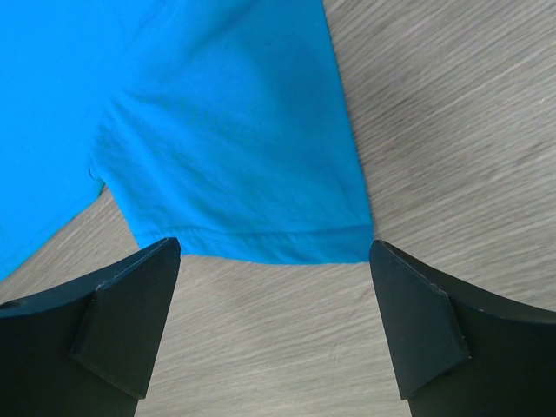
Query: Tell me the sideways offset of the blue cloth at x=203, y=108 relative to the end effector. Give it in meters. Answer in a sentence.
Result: The lateral move that lines the hand up with the blue cloth at x=203, y=108 is 0.040 meters left.
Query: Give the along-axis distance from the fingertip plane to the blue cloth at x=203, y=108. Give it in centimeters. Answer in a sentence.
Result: Ignoring sideways offset, the blue cloth at x=203, y=108 is ahead of the fingertips along the gripper's axis by 8.4 centimeters.
